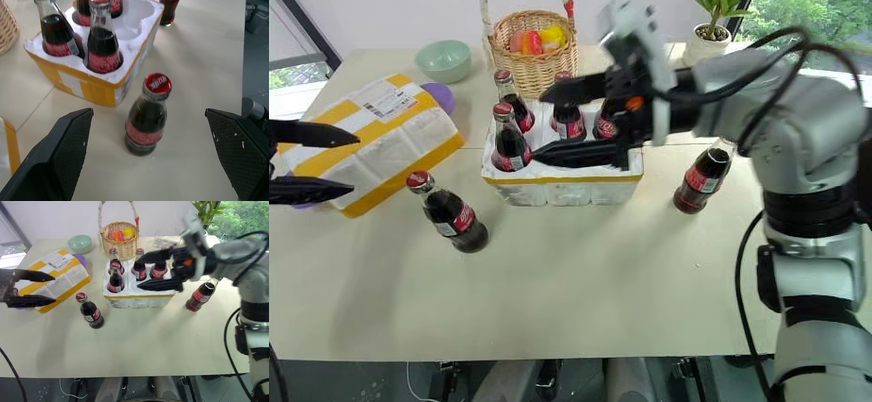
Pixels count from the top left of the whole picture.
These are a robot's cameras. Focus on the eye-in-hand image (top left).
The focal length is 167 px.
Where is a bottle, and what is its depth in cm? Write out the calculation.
Position in the image: (147, 115)
Edges: (131, 108), (166, 119)
Size in pixels = sqrt((166 - 131)^2 + (119 - 108)^2) = 37 px
Real size ≈ 4.4 cm
Distance from the camera = focal length * real size / size in pixels = 167 * 4.4 / 37 = 19.9 cm
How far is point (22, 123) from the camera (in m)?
0.288
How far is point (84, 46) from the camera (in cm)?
27.6
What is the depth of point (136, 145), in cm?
23.7
